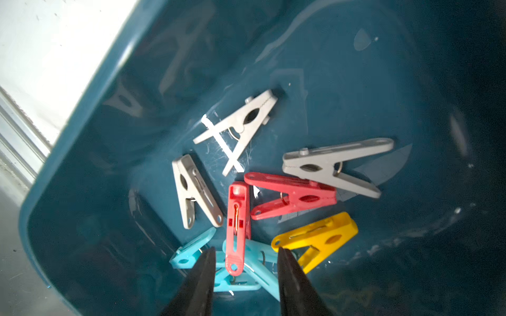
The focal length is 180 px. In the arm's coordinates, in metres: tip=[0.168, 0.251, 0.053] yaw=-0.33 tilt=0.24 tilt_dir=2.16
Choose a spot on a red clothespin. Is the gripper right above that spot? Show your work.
Red clothespin: at (236, 229)
Where the gripper would land: (257, 221)
Gap right in the picture ≈ -0.013 m
Gap up in the picture ≈ -0.002 m
Picture right, in the arm's axes = (cos(yaw), sin(yaw)) = (cos(-0.33), sin(-0.33)) = (0.946, -0.324)
Picture up, in the arm's axes = (-sin(yaw), cos(yaw)) = (0.324, 0.946)
Move = gap right · picture right + gap up · picture up = -0.013 · (0.946, -0.324) + (-0.002) · (0.324, 0.946) = (-0.013, 0.002) m
Goal = tip + move = (0.168, 0.251) + (-0.013, 0.002) = (0.155, 0.253) m
Distance to move = √((-0.013)² + 0.002²) = 0.013 m
Lined up (within 0.02 m)? 0.013 < 0.02, so yes
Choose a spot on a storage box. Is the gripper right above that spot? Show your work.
Storage box: at (82, 137)
Where the gripper would land: (257, 221)
Gap right in the picture ≈ -0.066 m
Gap up in the picture ≈ 0.063 m
Picture right, in the arm's axes = (cos(yaw), sin(yaw)) = (cos(-0.33), sin(-0.33)) = (0.946, -0.324)
Picture up, in the arm's axes = (-sin(yaw), cos(yaw)) = (0.324, 0.946)
Move = gap right · picture right + gap up · picture up = -0.066 · (0.946, -0.324) + 0.063 · (0.324, 0.946) = (-0.042, 0.081) m
Goal = tip + move = (0.168, 0.251) + (-0.042, 0.081) = (0.126, 0.332) m
Distance to move = √((-0.042)² + 0.081²) = 0.091 m
Lined up (within 0.02 m)? 0.091 ≥ 0.02, so no
